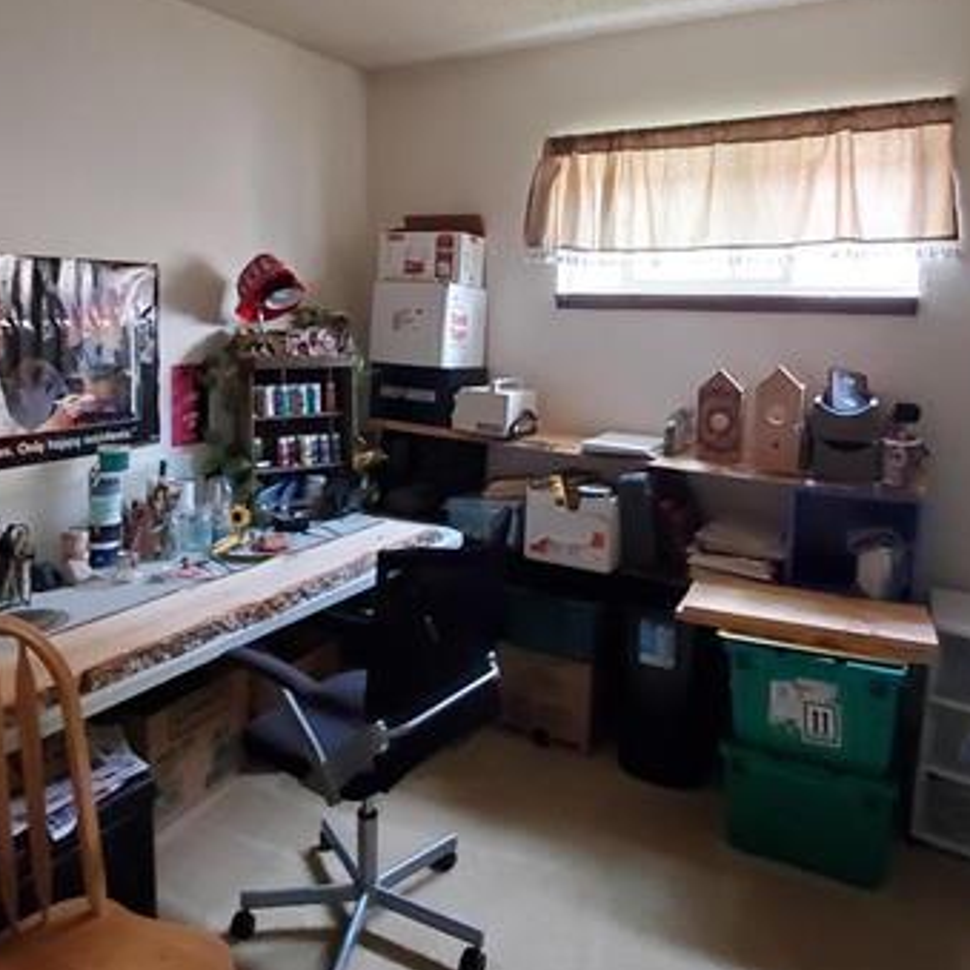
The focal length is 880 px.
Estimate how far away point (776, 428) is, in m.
2.672
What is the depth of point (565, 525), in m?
2.873
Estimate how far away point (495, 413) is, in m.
3.158
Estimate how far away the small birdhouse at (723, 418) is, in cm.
280.3
